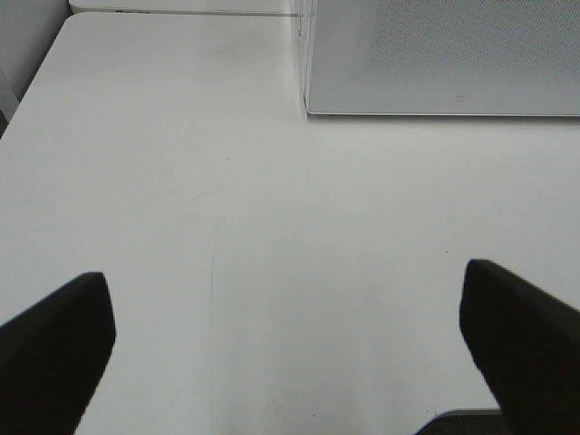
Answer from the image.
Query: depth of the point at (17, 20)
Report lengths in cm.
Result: The camera is 59.1 cm from the point at (17, 20).
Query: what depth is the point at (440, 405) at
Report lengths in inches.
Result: I'd estimate 13.3 in.
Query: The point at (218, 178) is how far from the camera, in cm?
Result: 48.0 cm or so.
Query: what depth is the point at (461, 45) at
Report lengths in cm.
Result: The point at (461, 45) sits about 47.3 cm away.
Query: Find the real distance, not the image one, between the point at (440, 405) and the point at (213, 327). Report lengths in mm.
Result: It's about 186 mm.
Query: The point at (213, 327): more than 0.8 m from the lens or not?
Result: no
